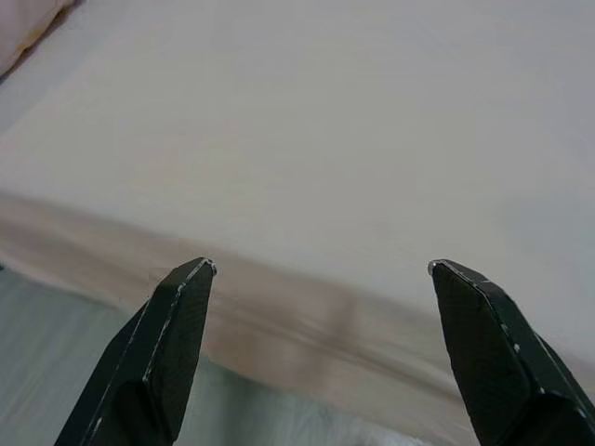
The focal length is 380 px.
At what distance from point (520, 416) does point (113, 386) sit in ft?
0.238

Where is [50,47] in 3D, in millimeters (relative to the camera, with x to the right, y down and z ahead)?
(-245, -172, 369)

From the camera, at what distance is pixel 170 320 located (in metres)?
0.076

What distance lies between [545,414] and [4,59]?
0.445 metres

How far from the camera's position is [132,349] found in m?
0.070

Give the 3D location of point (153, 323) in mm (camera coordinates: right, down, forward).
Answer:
(-29, 20, 75)

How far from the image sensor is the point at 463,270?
0.098 meters

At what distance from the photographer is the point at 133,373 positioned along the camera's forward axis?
0.216 ft

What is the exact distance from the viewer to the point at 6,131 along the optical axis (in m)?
0.325

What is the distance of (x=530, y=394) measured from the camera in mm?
66

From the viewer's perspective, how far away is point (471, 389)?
0.085 metres

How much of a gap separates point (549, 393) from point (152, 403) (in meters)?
0.070

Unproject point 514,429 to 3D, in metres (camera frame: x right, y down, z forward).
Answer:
(0.040, 0.039, 0.070)

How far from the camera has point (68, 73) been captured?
347 millimetres

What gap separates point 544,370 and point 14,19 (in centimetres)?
44.7

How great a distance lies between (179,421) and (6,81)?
0.412 meters

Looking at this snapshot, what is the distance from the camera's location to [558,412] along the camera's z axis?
6.4cm
